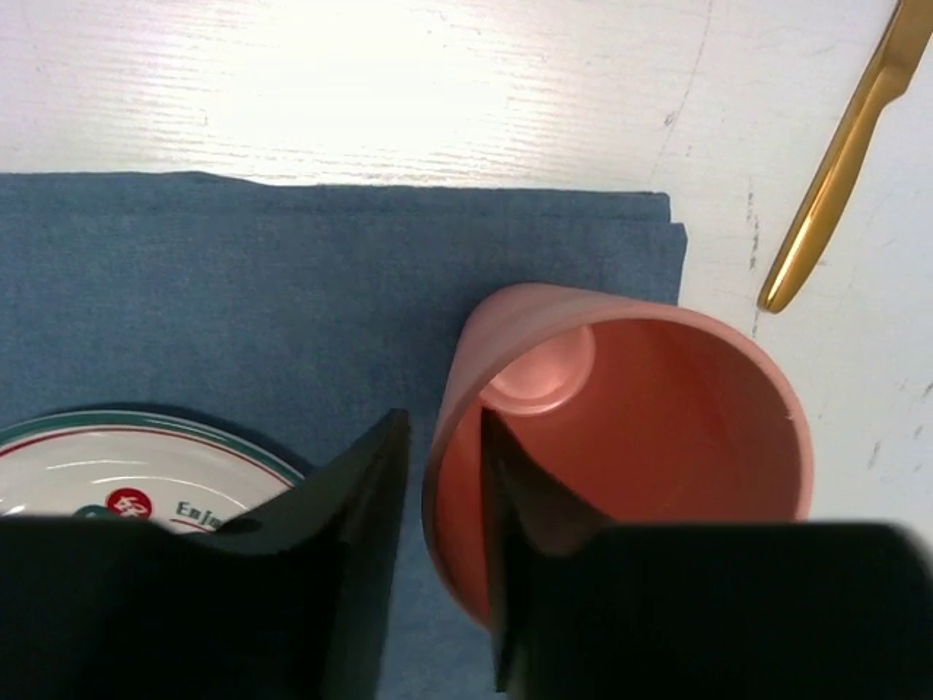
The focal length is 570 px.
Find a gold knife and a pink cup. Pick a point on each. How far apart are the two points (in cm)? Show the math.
Gold knife: pixel (838, 162), depth ≈ 24.3 cm
Pink cup: pixel (642, 423), depth ≈ 20.7 cm
Offset in the image plane ≈ 14.5 cm
Depth offset = 24.3 − 20.7 = 3.6 cm
Straight-line distance = √(offset in the image plane² + depth offset²) = √(14.5² + 3.6²) = 14.9 cm
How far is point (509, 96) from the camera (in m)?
0.22
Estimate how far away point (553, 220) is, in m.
0.23
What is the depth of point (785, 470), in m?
0.14
